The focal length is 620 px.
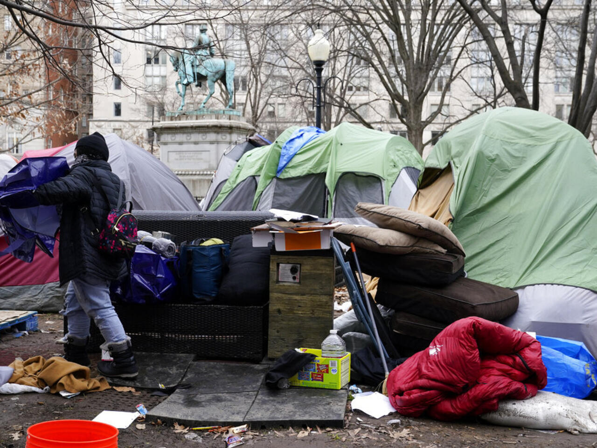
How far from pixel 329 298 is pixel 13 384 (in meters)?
2.58

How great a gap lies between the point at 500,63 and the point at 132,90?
6.41 m

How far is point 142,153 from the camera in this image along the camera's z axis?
9812mm

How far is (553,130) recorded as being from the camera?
693 cm

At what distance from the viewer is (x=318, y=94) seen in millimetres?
12477

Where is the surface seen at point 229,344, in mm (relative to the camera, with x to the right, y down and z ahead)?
(-616, 1073, 5500)

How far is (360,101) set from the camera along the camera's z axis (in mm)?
51812

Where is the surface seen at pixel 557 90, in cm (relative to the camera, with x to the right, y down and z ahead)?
(2093, -1076, 4994)

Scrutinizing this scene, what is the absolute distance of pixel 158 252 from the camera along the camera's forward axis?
5543 mm

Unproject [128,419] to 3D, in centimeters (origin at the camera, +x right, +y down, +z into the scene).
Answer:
(-117, 135, 427)

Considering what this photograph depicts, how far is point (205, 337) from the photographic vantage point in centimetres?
553

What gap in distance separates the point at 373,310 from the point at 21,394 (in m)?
2.93

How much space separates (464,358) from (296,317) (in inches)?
63.9

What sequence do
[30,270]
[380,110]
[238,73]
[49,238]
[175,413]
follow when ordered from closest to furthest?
[175,413], [49,238], [30,270], [238,73], [380,110]

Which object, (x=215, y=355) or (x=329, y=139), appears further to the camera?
(x=329, y=139)

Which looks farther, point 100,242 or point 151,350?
point 151,350

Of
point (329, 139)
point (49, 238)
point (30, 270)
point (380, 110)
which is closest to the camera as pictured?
point (49, 238)

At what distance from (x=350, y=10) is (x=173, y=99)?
83.5 feet

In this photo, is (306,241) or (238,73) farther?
(238,73)

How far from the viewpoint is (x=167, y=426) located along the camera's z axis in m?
4.20

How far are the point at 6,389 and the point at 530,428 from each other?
12.6 feet

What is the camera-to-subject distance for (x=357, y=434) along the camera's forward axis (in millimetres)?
4070

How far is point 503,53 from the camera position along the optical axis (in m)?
29.9
